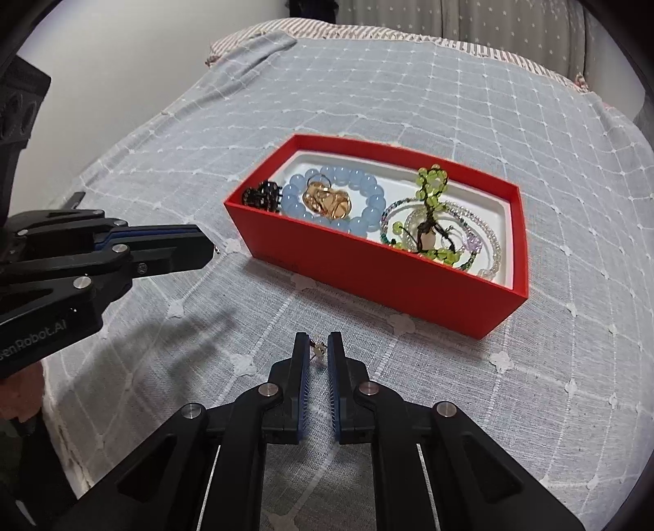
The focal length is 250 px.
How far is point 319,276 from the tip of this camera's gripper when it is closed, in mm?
52

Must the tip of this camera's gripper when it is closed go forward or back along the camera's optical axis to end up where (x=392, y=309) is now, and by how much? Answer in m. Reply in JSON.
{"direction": "forward", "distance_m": 0.026}

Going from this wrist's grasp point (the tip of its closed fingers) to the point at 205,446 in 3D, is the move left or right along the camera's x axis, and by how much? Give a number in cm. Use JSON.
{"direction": "left", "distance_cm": 3.6}

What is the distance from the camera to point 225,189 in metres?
0.247

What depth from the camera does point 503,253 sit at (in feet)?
0.396

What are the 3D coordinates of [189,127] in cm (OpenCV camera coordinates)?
(-29.2, -33.4, 43.2)

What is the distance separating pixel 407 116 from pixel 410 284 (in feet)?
1.136

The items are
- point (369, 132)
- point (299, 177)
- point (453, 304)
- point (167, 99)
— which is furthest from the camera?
point (167, 99)

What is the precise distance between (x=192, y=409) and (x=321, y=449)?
80 mm

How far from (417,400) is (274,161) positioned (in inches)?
7.47

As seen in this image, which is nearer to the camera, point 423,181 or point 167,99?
point 423,181

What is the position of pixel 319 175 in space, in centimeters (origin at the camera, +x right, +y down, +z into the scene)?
(0.0, -7.3, 17.1)

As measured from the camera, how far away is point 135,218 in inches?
9.87

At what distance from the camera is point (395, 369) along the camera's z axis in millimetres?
133

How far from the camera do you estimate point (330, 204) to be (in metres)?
0.152

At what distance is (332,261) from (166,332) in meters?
0.131

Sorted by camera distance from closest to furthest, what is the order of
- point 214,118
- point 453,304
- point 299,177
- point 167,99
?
1. point 453,304
2. point 299,177
3. point 214,118
4. point 167,99

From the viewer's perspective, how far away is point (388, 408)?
68mm

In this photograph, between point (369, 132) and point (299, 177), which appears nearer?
point (299, 177)

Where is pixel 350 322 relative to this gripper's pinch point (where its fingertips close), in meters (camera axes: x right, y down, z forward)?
(0.017, -0.008, 0.024)

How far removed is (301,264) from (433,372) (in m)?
0.107

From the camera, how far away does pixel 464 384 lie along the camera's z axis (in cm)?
11.9

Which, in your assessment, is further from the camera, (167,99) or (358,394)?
(167,99)

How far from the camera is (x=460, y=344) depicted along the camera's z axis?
0.134m

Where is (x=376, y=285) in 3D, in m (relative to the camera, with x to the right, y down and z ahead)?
(0.032, 0.005, 0.143)

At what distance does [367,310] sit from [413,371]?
4.9 cm

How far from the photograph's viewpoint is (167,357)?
146 millimetres
